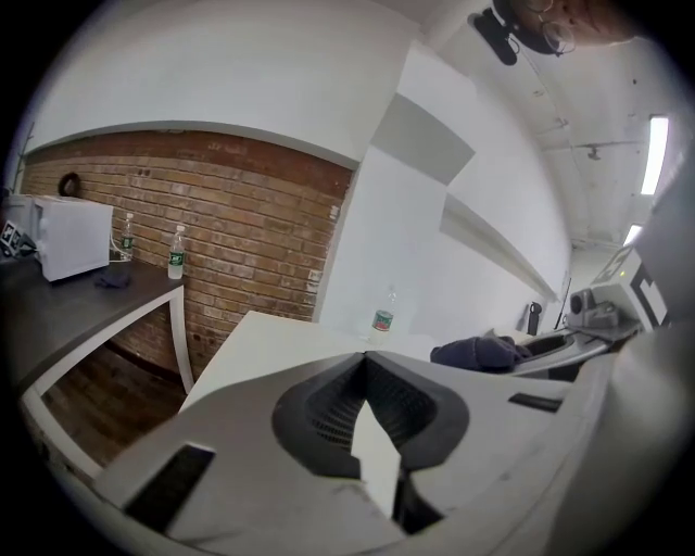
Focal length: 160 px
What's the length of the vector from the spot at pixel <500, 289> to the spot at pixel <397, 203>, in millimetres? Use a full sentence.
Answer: A string stretched from the spot at pixel <500, 289> to the spot at pixel <397, 203> would measure 1486 millimetres.
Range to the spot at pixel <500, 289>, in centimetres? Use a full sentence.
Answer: The distance from the camera to the spot at pixel <500, 289> is 128.7 centimetres.
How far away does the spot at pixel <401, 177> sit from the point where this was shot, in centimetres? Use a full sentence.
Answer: In this image, the depth of the spot at pixel <401, 177> is roughly 58.5 centimetres.
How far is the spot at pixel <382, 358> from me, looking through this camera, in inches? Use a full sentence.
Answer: In camera coordinates, the spot at pixel <382, 358> has a depth of 3.7 inches.
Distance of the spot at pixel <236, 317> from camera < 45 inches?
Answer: yes
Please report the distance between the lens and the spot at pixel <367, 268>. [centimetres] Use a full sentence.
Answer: The spot at pixel <367, 268> lies at roughly 61.4 centimetres from the camera.
